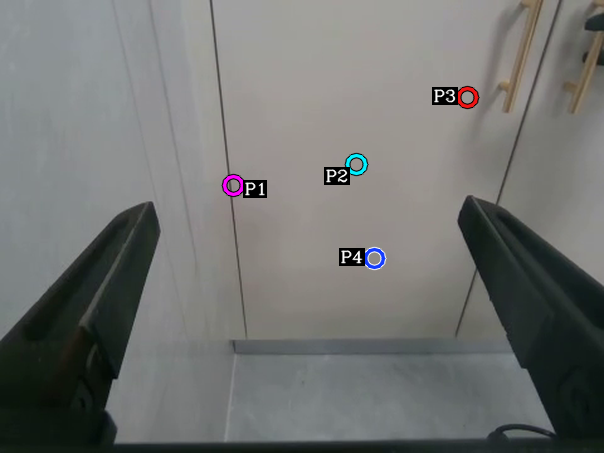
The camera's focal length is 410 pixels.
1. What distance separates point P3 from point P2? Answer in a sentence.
Point P2 lies at a distance from point P3 of about 16.6 cm.
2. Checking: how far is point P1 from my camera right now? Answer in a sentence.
Point P1 has a depth from the camera of 59.9 cm.
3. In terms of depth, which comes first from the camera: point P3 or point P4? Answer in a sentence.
Looking at point P3 and point P4, the camera sits closer to point P3.
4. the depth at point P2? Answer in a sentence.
The range from the camera to point P2 is 59.2 cm.
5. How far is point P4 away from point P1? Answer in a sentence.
A straight line from point P4 to point P1 would be 26.8 cm long.
